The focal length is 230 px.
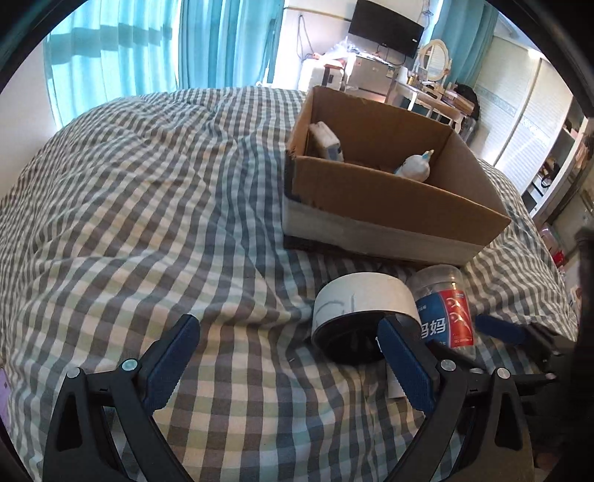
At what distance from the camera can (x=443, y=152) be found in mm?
263

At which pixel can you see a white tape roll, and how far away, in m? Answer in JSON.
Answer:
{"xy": [361, 300], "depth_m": 0.131}

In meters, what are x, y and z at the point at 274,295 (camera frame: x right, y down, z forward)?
(-0.011, 0.032, 0.176)

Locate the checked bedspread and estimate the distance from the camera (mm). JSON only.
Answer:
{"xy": [148, 208], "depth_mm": 174}

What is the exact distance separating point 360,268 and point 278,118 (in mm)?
320

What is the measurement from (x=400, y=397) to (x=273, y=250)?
17.7 centimetres

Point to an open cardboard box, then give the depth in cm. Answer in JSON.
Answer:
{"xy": [389, 200], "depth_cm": 15.1}

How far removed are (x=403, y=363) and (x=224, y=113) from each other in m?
0.444

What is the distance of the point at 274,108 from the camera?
0.397 m

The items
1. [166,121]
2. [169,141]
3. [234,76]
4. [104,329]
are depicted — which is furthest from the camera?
[234,76]

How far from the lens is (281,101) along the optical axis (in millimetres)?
419

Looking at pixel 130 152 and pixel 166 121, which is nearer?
pixel 130 152

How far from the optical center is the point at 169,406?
85 mm

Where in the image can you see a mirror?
[434,66]

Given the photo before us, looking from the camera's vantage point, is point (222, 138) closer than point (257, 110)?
Yes

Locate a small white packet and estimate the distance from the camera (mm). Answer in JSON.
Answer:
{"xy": [327, 142], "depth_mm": 222}

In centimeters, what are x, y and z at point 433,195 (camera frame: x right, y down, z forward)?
(10.7, -4.3, 13.9)

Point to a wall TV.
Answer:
(385,28)

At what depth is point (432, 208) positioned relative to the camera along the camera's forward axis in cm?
14.8

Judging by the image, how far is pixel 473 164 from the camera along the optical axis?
0.195 m

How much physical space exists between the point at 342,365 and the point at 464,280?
176 mm

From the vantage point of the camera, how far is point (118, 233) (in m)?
0.143

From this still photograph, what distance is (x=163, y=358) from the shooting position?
2.76 inches
